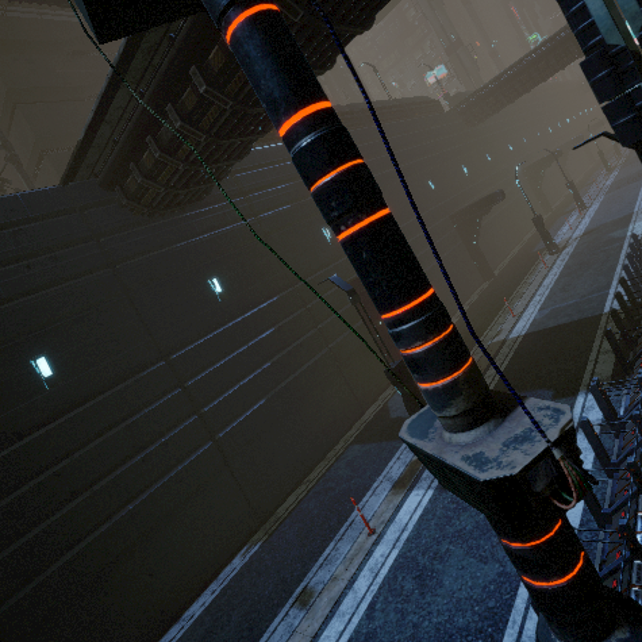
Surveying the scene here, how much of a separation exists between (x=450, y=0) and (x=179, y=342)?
291 feet

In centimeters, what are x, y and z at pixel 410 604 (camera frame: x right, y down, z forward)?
(160, 501, 817)

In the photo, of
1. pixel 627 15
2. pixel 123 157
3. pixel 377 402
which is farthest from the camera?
pixel 377 402

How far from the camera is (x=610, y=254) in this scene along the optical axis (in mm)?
19474

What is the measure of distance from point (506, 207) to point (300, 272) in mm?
23893

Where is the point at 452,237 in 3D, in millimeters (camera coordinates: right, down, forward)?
(8362, -5405, 26921)

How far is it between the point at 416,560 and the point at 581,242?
21904 millimetres

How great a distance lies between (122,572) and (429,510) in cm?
774

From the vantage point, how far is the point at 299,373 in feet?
53.6

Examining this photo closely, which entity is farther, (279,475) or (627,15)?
(279,475)

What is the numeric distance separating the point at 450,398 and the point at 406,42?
86208mm

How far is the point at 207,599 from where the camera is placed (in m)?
12.0

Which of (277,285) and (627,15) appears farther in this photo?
(277,285)

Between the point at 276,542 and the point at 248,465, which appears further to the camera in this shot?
the point at 248,465

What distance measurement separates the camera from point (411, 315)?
1806 millimetres

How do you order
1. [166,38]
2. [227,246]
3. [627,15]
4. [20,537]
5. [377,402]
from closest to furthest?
[627,15], [166,38], [20,537], [227,246], [377,402]

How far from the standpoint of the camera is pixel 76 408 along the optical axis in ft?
39.1

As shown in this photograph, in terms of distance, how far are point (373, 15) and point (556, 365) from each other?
10755mm

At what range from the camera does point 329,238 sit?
775 inches

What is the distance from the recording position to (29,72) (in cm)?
2352

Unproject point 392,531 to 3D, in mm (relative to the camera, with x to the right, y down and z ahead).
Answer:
(1642, 4737, 10264)

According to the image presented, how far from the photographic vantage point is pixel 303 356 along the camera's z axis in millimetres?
16685

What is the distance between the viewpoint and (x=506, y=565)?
7.75 metres
